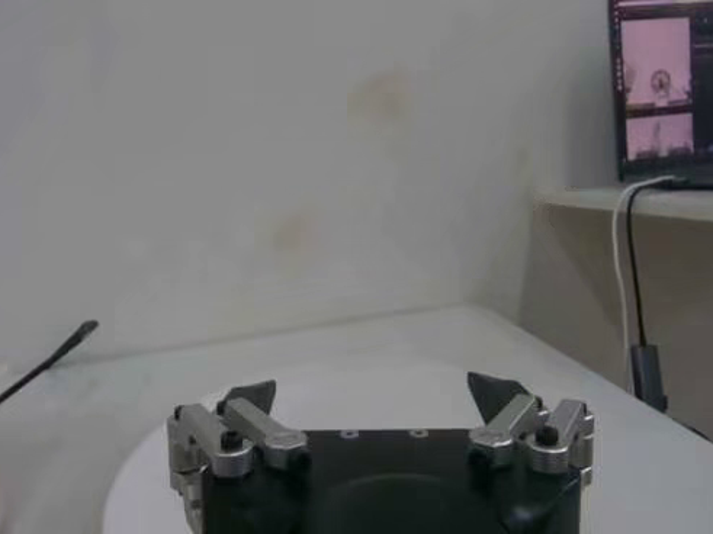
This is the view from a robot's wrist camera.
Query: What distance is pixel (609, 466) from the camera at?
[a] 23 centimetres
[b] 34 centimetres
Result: b
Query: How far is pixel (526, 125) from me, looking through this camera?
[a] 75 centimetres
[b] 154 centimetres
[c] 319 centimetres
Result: a
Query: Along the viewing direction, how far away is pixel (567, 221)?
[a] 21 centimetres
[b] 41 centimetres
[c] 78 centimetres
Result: c
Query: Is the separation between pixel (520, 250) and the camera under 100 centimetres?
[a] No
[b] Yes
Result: b
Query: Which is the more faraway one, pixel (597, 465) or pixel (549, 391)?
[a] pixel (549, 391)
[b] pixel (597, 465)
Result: a
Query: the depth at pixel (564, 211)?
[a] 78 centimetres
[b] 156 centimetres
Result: a
